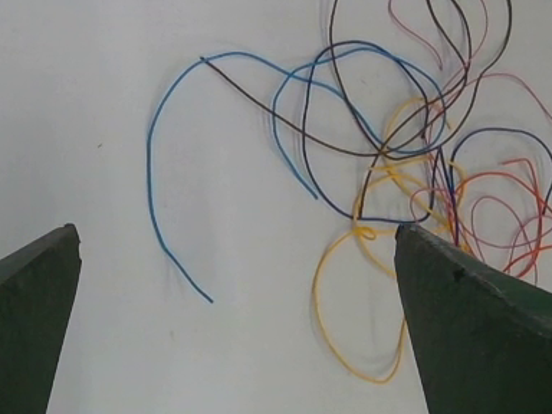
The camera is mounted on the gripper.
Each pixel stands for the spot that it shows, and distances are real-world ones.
Between the point at [516, 227] and the point at [535, 337], the distance is 38 centimeters.
Along the camera's viewing axis, the point at [236, 335] is 36 centimeters out.
In this image, the depth of the point at [516, 227] is roughly 43 centimeters.
Of the point at [141, 213] and the point at [535, 337], the camera is farther from the point at [141, 213].
Seen from the camera, the point at [239, 99] lies at a depth of 37 centimeters.
By my estimate, the point at [513, 112] is 44 centimeters from the camera.
Measured from the camera, the point at [286, 334] is 37 centimeters away.
